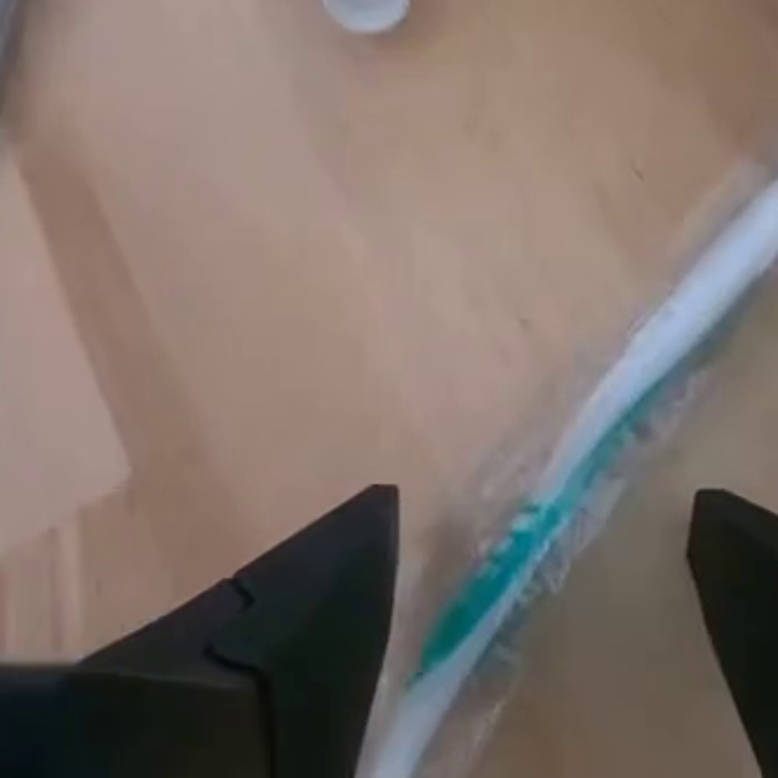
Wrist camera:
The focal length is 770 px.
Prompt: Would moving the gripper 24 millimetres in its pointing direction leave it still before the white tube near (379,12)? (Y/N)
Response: Y

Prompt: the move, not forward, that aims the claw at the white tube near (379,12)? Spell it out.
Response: thirty millimetres left and seventy millimetres up

